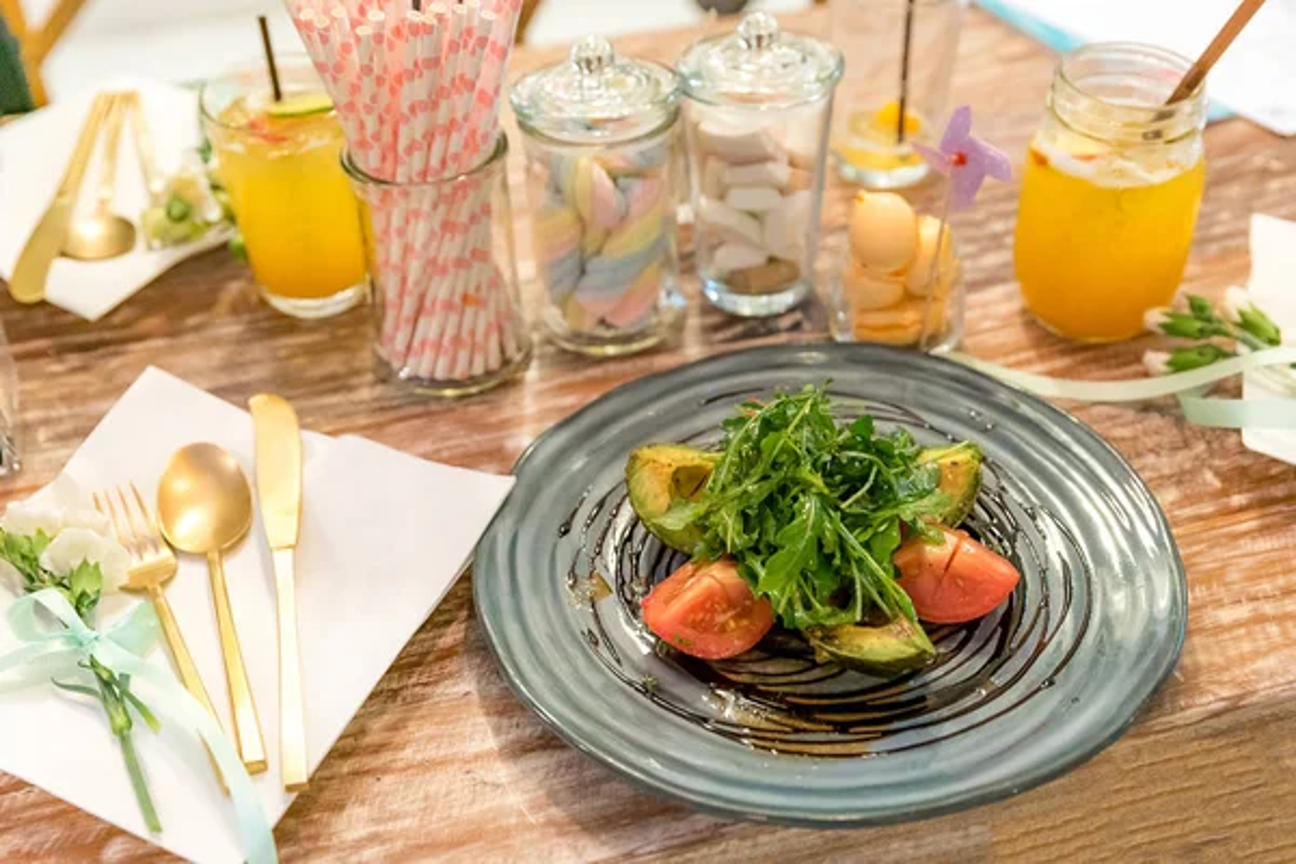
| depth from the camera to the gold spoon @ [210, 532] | 820 mm |
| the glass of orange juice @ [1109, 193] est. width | 78 mm |
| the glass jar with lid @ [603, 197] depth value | 892 mm |
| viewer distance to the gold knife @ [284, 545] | 814 mm |
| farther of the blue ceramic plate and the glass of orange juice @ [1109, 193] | The glass of orange juice |
